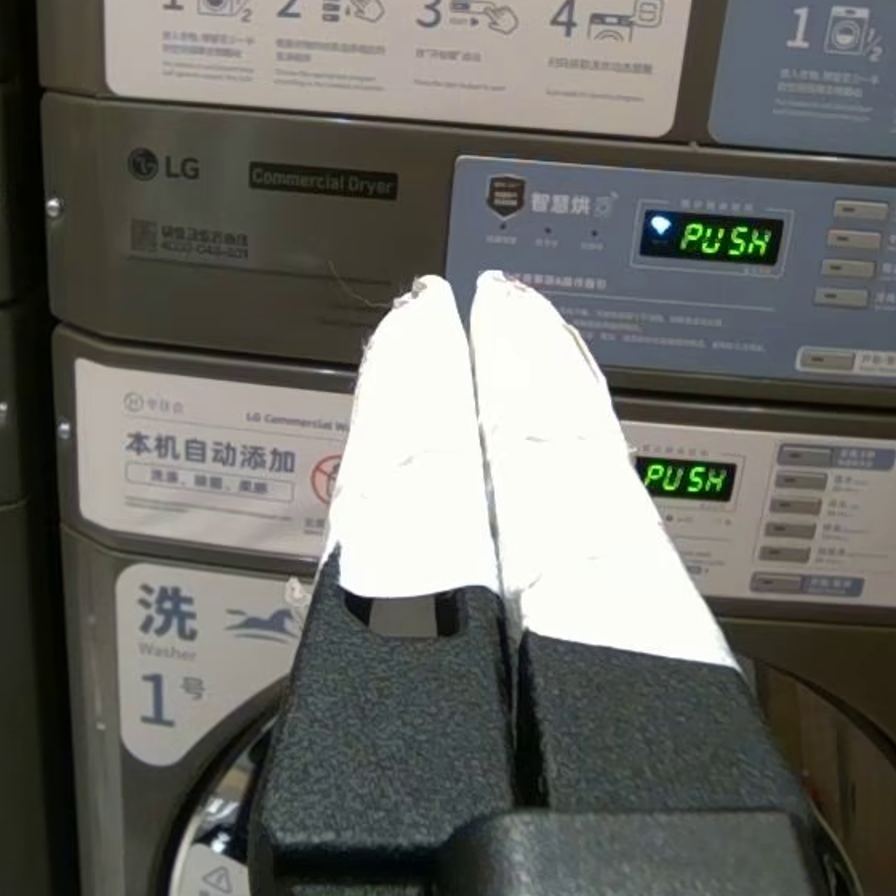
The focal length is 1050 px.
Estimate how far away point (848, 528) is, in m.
0.58
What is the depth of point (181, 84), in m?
0.53
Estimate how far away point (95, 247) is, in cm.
57.0
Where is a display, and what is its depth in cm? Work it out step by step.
Pixel: (677, 236)
Edge pixels: (642, 232), (779, 243)
Size in pixels = sqrt((779 - 642)^2 + (243 - 232)^2) = 137 px
True size ≈ 6.9 cm
Distance from the camera = focal length * true size / size in pixels = 1050 * 6.9 / 137 = 52.9 cm
